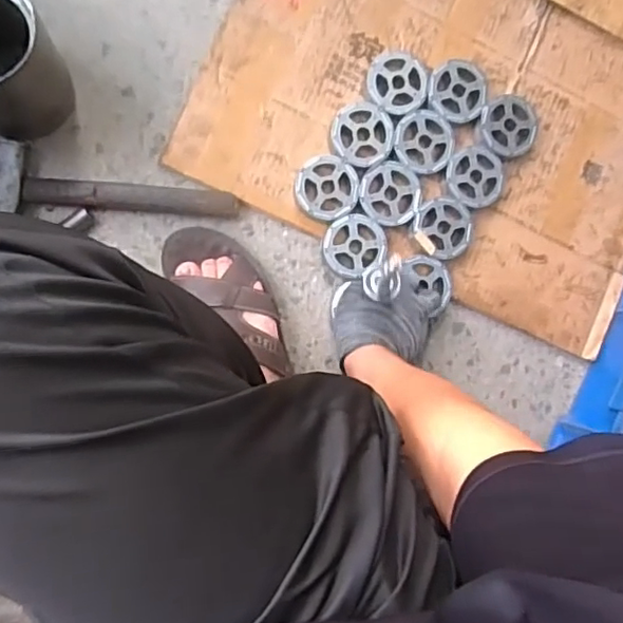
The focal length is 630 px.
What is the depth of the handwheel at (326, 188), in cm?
76.7
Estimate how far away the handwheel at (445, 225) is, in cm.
78.5
